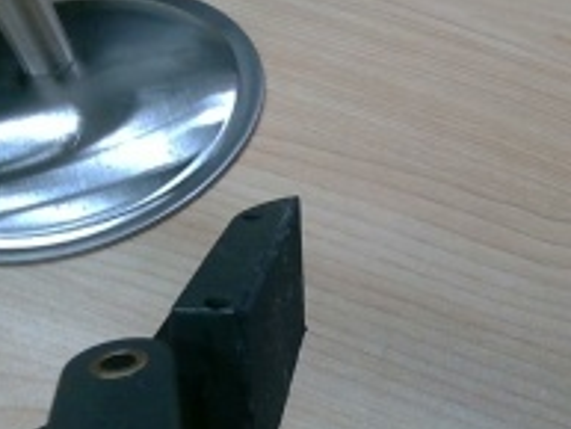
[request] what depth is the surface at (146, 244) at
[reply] About 21.6 cm from the camera.
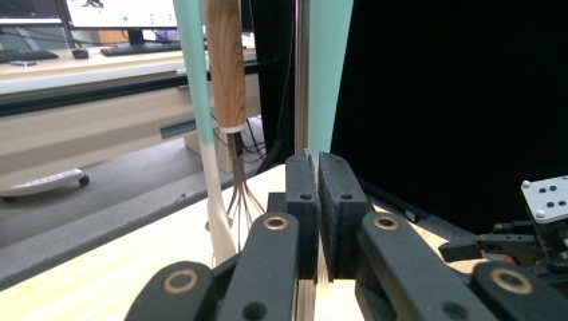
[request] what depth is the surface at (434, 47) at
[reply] About 83.4 cm from the camera.
